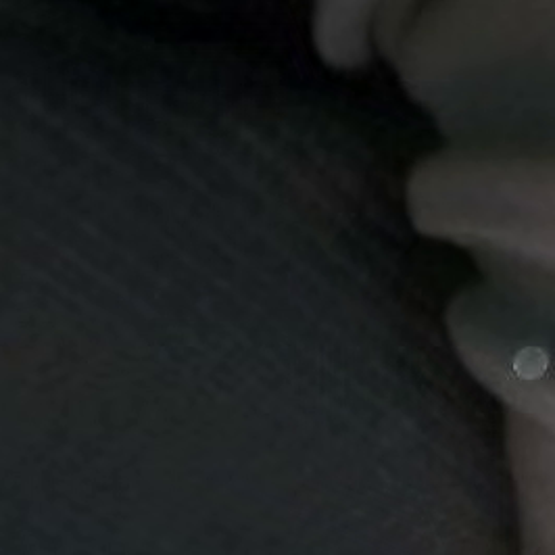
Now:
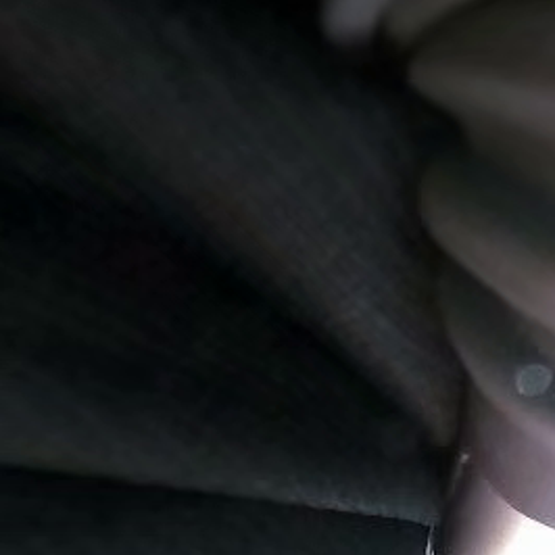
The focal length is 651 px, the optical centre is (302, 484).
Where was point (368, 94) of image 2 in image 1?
moved
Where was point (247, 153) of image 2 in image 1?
moved
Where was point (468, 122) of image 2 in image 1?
on the gripper
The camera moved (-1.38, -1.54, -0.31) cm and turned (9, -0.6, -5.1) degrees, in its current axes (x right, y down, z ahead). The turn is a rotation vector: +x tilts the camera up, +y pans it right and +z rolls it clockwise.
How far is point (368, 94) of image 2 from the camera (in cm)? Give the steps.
Match in image 1: it moved, so can't triangulate
Depth by eye ~ 6.4 cm
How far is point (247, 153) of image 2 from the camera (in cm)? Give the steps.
Match in image 1: it moved, so can't triangulate
Depth by eye ~ 6.1 cm
